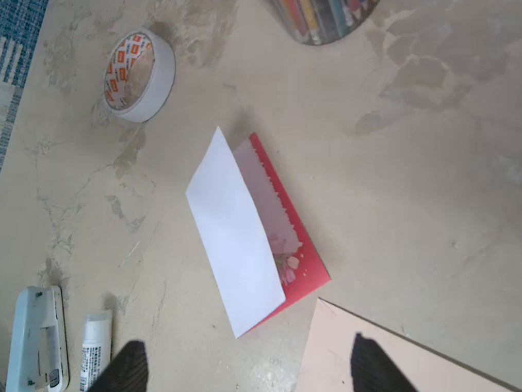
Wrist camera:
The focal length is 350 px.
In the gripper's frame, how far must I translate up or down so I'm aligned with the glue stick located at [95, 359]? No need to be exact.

8 inches down

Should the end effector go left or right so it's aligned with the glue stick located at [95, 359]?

left

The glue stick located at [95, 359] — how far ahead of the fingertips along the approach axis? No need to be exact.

roughly 6 inches

